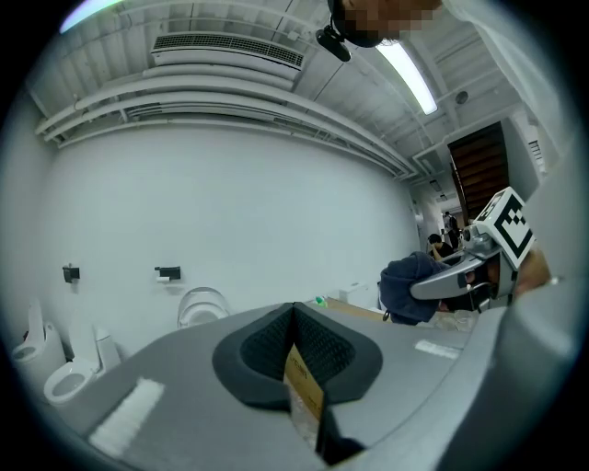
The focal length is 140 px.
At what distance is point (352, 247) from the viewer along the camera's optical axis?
1631mm

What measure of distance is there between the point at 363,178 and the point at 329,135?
881 millimetres

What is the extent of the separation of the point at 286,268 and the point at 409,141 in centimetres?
306.1

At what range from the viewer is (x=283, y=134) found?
1.46 metres

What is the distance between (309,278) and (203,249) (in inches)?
37.98

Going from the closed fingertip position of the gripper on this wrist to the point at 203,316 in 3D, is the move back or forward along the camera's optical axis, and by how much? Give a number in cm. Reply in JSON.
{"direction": "forward", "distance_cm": 60.1}

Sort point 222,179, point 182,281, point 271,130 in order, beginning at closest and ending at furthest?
point 182,281, point 222,179, point 271,130

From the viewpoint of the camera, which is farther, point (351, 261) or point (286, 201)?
point (351, 261)

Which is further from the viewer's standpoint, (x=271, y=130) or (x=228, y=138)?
(x=271, y=130)

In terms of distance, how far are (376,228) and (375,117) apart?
1.68m

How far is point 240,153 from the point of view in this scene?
119.7 centimetres

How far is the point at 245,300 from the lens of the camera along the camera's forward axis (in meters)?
1.03

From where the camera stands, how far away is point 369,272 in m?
1.72

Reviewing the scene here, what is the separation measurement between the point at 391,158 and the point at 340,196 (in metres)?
1.50

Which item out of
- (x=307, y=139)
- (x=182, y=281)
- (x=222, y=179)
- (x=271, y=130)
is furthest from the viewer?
(x=307, y=139)

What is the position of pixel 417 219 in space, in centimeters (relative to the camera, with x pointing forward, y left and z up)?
(296.4, -323.6, 41.8)

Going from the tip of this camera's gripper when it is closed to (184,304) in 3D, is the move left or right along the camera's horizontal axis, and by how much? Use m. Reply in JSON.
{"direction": "left", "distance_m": 0.664}

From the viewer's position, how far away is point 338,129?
140.8cm

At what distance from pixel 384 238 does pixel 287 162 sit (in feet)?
5.99

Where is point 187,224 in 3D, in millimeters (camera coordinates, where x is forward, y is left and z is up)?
(923, 836, 80)

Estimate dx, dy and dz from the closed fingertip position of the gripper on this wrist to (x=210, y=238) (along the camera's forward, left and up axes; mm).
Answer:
(881, 669, 25)

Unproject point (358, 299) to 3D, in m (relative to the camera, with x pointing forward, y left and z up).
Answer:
(1.270, -0.647, -0.656)

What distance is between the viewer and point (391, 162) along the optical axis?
2060 mm

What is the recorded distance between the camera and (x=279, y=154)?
138.9cm

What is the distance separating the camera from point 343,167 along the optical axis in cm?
182.7

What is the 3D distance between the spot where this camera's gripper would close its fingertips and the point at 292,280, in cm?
117.7

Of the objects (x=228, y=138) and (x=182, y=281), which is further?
(x=228, y=138)
